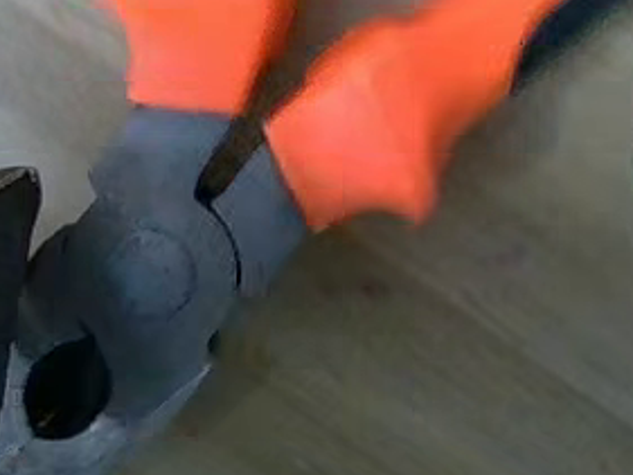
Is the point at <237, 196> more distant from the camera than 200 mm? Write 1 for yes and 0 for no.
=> 0
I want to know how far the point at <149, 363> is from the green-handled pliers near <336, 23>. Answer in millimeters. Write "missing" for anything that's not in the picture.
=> missing
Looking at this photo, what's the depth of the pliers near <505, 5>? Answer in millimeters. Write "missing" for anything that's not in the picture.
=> The pliers near <505, 5> appear at a camera distance of 93 mm.
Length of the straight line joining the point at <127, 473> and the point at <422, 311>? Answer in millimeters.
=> Straight-line distance, the point at <127, 473> to the point at <422, 311>: 42 mm.
